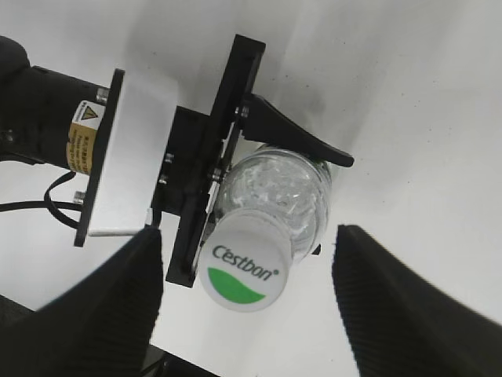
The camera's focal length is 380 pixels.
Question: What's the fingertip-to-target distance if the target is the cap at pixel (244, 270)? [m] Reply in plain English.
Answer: Distance from the claw tips to the cap at pixel (244, 270) is estimated at 0.006 meters.

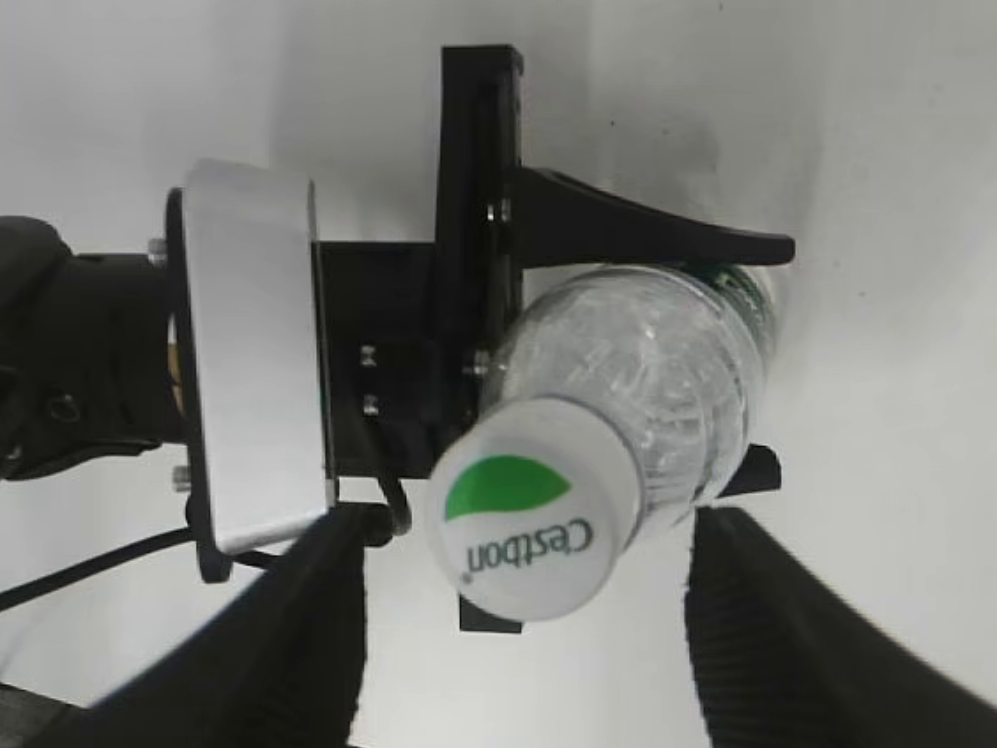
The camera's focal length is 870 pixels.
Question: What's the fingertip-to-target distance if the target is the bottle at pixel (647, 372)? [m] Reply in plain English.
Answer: Distance from the claw tips to the bottle at pixel (647, 372) is estimated at 0.054 meters.

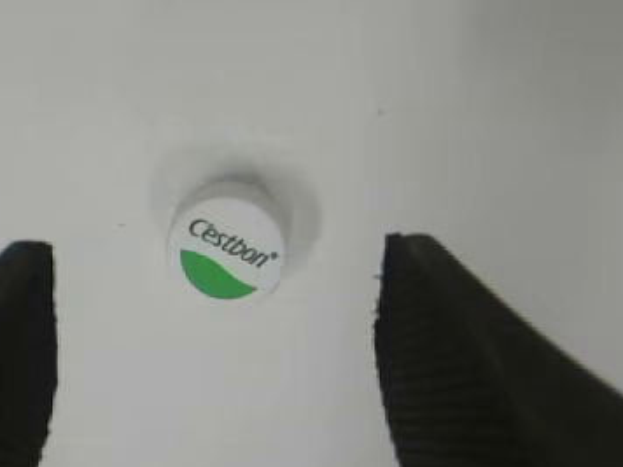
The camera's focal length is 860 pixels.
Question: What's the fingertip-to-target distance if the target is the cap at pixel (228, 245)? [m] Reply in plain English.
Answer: Distance from the claw tips to the cap at pixel (228, 245) is estimated at 0.054 meters.

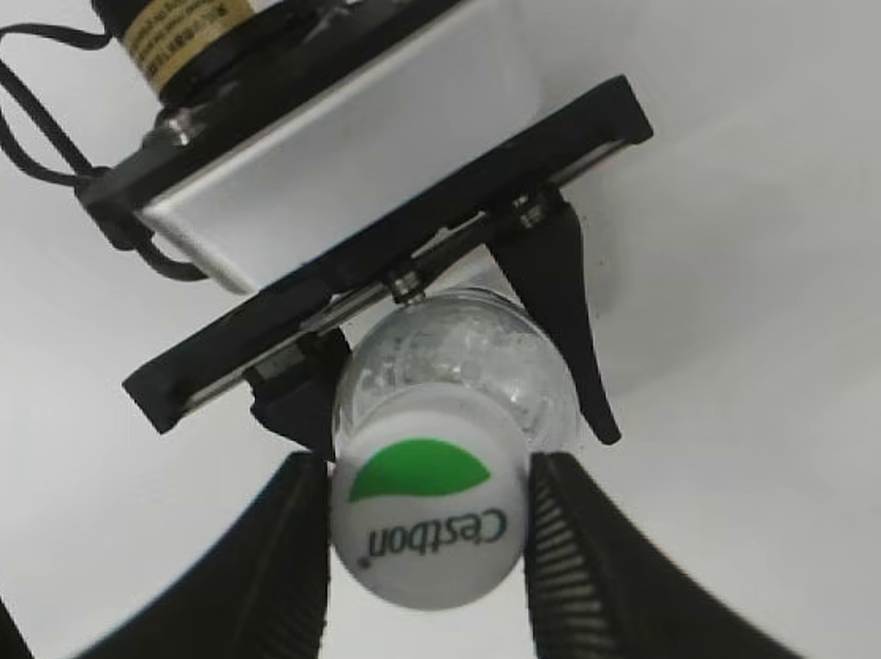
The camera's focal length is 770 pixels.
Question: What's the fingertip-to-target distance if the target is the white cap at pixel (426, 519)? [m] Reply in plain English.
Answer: Distance from the claw tips to the white cap at pixel (426, 519) is estimated at 0.013 meters.

